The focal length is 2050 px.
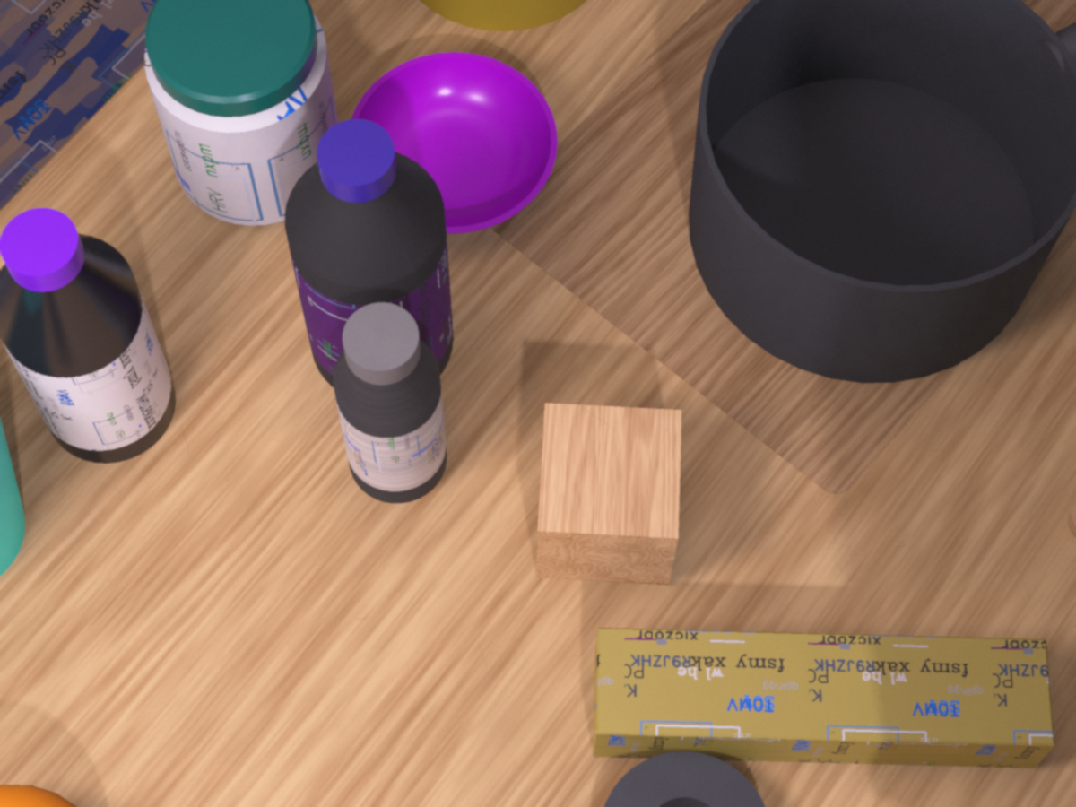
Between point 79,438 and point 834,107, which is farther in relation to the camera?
point 834,107

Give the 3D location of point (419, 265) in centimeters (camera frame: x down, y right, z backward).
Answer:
(-5.6, -4.8, -82.6)

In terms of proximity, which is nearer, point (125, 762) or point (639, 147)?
point (125, 762)

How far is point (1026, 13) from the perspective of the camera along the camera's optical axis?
902 mm

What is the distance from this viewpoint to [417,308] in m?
0.855

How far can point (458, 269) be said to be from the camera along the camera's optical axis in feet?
3.133

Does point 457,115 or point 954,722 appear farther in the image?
point 457,115

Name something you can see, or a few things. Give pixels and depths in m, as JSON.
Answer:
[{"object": "bowl", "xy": [468, 133], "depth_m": 0.980}]

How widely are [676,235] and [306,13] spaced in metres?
0.204

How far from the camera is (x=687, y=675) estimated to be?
836mm

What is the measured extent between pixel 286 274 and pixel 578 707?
0.811 feet

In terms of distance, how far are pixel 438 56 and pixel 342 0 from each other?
74 mm

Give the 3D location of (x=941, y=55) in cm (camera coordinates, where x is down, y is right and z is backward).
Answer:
(-16.4, 19.0, -96.3)

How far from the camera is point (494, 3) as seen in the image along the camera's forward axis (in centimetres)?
98.9

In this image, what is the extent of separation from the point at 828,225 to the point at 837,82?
8.0 centimetres

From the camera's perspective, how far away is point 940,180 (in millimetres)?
971

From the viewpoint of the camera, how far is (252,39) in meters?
0.879

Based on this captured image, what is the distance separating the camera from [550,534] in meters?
0.843
